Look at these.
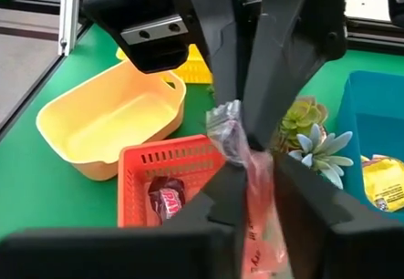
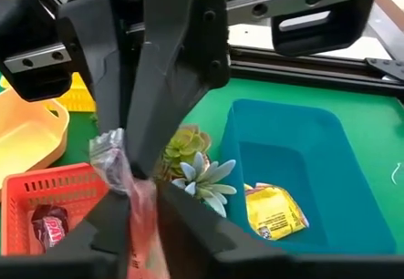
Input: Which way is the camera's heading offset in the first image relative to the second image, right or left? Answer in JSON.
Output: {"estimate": "left"}
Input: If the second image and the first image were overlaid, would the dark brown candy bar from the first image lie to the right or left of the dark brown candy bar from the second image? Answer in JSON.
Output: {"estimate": "right"}
